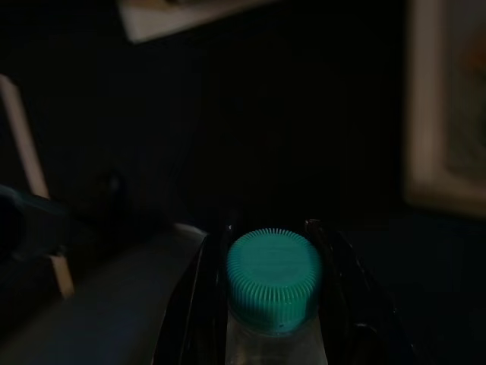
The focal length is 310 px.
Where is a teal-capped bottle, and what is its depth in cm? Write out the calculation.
Location: (274, 266)
Edges: (228, 296), (318, 296)
Apparent span = 318 - 228 = 90 px
True span: about 2.4 cm
Depth = focal length * true span / apparent span = 310 * 2.4 / 90 = 8.3 cm
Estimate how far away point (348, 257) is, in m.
0.083
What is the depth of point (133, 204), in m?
0.673
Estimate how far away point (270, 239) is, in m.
0.093
